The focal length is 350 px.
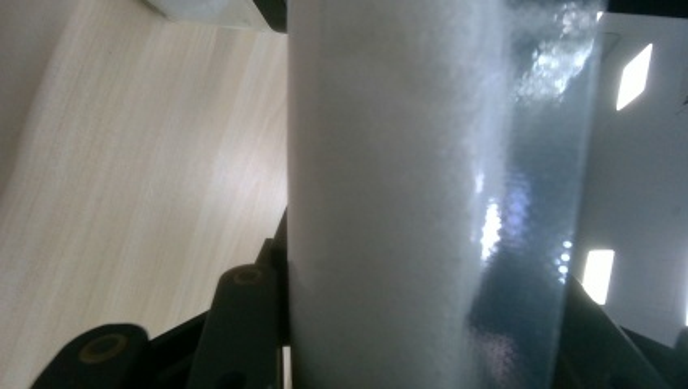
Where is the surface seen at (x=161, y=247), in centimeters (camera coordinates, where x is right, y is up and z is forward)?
(-11.4, -3.3, 22.0)

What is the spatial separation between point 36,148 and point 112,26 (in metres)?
0.063

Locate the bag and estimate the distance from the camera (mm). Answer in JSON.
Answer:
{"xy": [422, 195], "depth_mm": 56}

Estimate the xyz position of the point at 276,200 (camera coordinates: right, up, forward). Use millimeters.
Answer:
(-67, -6, 358)

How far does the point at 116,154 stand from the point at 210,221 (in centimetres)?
9.5

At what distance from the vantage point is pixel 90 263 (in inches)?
6.91

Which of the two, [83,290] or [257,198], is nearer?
[83,290]

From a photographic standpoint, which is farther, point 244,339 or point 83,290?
point 83,290

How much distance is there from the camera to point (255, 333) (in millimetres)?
61

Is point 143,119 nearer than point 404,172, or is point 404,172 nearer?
point 404,172

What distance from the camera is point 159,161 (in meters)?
0.202

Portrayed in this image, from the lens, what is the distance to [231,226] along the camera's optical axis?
0.289 metres

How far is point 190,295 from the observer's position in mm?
258

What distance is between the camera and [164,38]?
187 mm

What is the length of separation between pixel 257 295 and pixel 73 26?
0.487 feet

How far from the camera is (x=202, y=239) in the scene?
25.6cm

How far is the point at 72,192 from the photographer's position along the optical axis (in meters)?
0.159

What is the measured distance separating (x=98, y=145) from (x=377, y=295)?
166 mm
